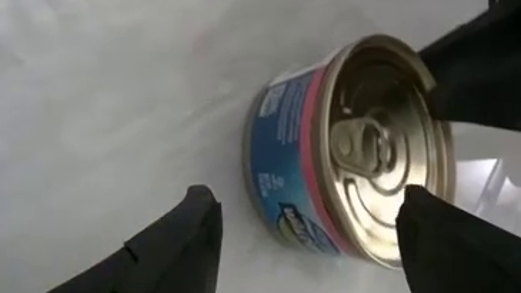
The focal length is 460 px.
I need the width of the tuna can at 348,142. [meters] No need to be exact. Tell me briefly.
Answer:
It's about 0.08 meters across.
Please tell me the depth of the tuna can at 348,142 as seen from the camera. [meters] No need to be exact. Tell me briefly.
Answer:
0.15 meters, roughly.
